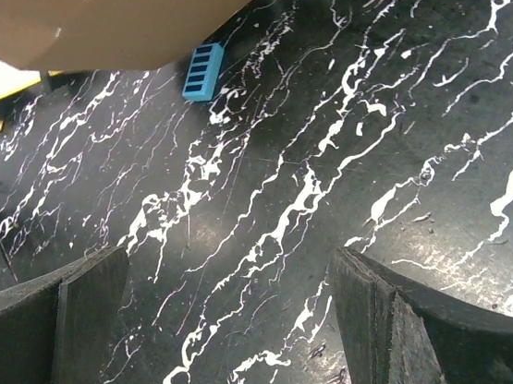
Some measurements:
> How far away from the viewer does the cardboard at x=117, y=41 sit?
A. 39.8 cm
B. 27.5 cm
B
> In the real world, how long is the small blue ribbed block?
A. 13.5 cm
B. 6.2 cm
B
